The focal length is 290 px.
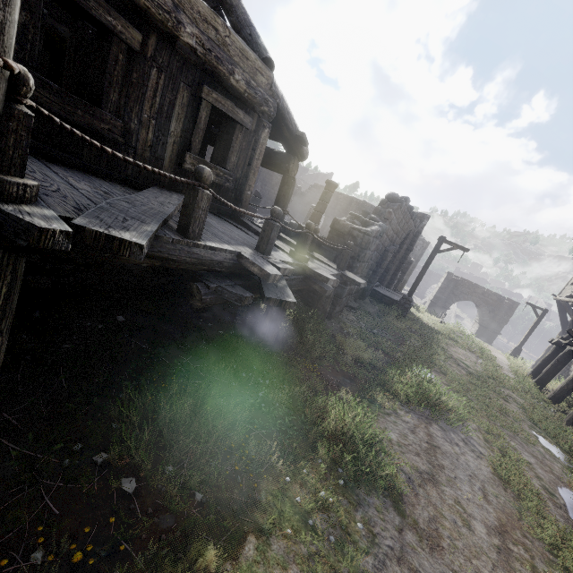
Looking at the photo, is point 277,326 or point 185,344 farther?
point 277,326

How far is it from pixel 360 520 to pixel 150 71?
6428 millimetres

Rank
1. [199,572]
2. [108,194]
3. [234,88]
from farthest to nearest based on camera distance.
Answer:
[234,88]
[108,194]
[199,572]

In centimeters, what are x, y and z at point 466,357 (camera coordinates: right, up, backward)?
(795, -315, -1269)

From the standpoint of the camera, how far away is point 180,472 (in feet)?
9.61

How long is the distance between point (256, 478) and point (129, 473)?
1297 mm

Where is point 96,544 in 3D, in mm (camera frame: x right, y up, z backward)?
(-1441, -1956, -2170)

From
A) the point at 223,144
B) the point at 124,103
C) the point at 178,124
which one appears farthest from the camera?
the point at 223,144

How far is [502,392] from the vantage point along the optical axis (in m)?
10.0

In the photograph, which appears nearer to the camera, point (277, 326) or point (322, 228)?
point (277, 326)

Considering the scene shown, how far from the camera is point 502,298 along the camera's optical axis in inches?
1224

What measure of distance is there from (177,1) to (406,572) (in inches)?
292

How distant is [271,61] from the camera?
18.8 ft

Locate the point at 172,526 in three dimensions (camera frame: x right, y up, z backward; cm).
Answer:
(-98, -207, -247)

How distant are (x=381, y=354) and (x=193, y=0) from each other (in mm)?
8793

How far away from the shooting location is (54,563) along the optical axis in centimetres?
195

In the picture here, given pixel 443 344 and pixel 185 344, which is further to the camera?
pixel 443 344

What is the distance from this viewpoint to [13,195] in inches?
72.4

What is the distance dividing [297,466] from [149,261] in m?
2.89

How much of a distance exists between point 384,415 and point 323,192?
10148 mm

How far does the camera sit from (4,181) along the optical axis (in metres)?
1.78

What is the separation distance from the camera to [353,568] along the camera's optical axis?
2602 millimetres

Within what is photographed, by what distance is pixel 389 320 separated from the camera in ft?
43.5
